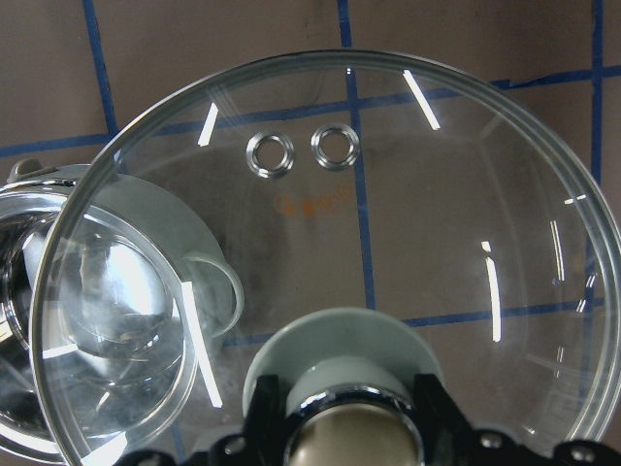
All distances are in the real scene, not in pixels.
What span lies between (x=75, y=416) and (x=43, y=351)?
2.9cm

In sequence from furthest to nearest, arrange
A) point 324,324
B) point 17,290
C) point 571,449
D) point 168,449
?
point 17,290 → point 168,449 → point 324,324 → point 571,449

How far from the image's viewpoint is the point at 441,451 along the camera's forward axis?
0.414ft

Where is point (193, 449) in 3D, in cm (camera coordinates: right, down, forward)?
(-5.9, 10.6, 21.7)

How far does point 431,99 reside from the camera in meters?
0.156

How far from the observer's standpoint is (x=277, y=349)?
151mm

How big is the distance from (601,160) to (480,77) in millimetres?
150

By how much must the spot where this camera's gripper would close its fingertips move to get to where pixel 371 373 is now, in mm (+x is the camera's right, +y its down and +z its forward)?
(6, -15, -19)

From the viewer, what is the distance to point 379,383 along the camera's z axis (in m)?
0.136

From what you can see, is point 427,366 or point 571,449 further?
point 427,366

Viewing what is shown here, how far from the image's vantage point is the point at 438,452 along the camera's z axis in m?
0.130

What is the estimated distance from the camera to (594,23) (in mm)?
421

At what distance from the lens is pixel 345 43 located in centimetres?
43.1

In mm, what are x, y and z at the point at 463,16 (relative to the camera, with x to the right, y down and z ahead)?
(139, -201, 422)

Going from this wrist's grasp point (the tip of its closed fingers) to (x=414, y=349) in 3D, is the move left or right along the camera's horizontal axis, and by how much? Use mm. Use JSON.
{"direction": "right", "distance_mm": 22}

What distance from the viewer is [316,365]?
0.489 feet

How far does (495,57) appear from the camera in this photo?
1.410 ft

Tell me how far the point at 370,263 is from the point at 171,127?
292 millimetres

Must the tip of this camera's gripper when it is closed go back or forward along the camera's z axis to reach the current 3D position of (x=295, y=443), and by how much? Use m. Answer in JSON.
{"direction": "back", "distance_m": 0.031}

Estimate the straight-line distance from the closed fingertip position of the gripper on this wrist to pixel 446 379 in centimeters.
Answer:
33.4

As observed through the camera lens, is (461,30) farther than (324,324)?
Yes

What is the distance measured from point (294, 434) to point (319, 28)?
1.280ft

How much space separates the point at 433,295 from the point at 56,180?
0.340 m

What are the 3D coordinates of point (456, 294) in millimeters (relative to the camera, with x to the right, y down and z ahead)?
(129, 59, 412)

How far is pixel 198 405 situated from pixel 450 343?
0.284 metres

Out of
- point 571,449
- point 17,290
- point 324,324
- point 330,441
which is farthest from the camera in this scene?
point 17,290

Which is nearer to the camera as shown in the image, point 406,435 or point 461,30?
point 406,435
